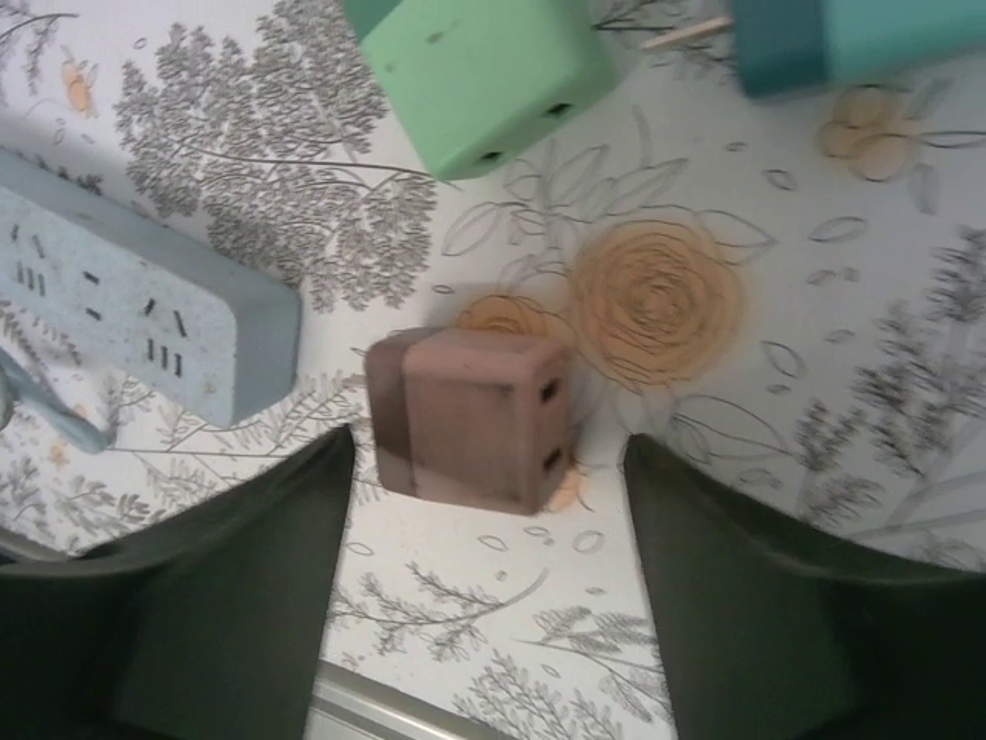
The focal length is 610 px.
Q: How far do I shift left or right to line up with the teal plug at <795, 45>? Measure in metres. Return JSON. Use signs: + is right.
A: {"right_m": 0.047}
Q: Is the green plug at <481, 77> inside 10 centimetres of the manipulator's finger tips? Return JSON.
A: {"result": true}
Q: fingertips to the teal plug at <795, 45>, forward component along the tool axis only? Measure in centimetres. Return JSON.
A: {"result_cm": 1.4}
